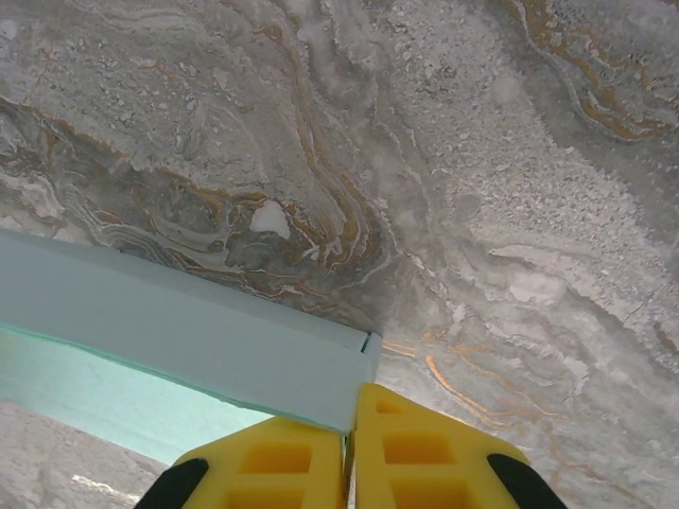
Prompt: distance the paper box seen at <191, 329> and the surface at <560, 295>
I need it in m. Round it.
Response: 0.17 meters

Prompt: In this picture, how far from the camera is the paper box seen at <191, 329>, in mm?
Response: 88 millimeters

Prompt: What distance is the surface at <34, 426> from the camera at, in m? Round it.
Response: 0.25 meters

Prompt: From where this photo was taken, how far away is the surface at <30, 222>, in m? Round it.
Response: 0.24 meters

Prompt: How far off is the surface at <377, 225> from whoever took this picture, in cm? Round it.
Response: 20 centimeters

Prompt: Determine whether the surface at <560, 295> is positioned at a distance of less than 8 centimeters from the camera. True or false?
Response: false

